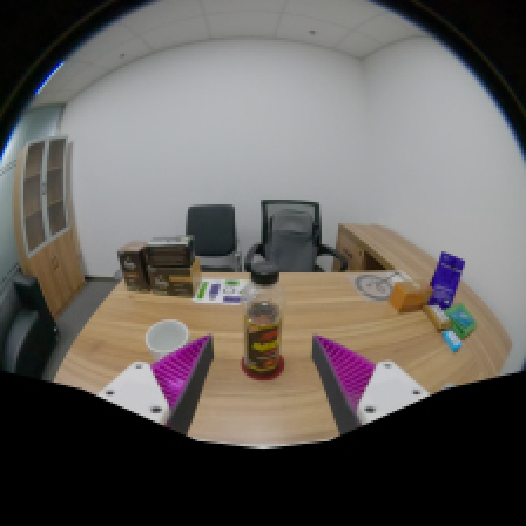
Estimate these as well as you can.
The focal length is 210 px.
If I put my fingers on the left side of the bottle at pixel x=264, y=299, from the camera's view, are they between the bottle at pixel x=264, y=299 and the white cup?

yes

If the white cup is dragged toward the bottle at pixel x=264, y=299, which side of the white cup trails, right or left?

left

